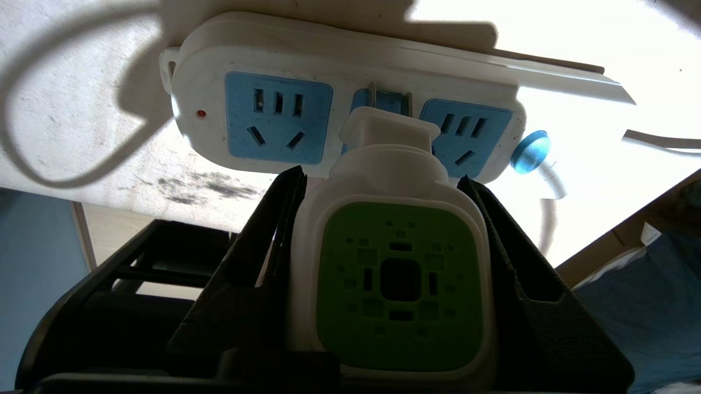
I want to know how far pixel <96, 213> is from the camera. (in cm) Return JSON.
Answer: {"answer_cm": 123.3}
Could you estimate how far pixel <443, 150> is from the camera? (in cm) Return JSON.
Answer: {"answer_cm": 14.2}
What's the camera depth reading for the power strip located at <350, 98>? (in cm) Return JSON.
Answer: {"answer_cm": 12.1}
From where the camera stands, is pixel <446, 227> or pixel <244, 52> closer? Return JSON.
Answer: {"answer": "pixel <446, 227>"}
